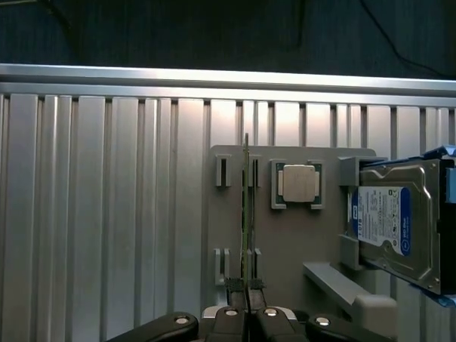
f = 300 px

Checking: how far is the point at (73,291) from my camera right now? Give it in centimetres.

I'd estimate 34.7 cm.

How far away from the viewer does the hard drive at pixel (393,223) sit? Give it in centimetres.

I'd estimate 26.7 cm.

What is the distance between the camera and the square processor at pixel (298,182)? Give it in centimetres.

It's 34.7 cm away.

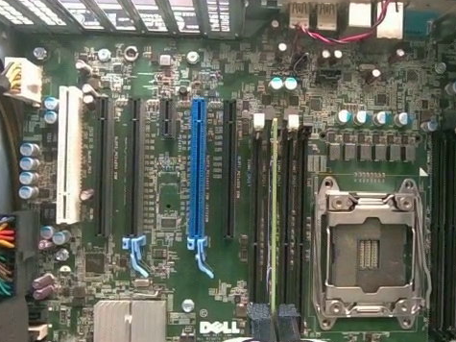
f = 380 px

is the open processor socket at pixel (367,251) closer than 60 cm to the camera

Yes

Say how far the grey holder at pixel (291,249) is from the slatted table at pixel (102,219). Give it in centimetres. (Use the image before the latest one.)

Estimated: 22.9 cm.

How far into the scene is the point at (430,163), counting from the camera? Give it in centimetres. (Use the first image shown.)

22.7 cm from the camera.

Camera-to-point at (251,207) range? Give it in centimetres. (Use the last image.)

Its depth is about 25.4 cm.

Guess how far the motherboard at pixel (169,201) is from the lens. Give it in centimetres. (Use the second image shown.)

25.6 cm, roughly.

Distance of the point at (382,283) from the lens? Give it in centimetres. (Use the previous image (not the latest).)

The point at (382,283) sits about 36.9 cm away.

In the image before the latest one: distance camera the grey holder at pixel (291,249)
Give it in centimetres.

35.6 cm, roughly.

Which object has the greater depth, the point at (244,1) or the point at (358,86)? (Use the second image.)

The point at (358,86) is further.

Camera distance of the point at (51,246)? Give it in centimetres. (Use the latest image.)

Depth: 24.7 cm.

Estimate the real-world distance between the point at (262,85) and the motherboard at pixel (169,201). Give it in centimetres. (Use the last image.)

Approximately 10.0 cm.

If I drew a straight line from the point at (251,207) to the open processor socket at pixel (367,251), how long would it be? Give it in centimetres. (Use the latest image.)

I get 8.4 cm.

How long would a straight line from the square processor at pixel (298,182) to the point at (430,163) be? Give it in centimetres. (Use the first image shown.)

~14.2 cm

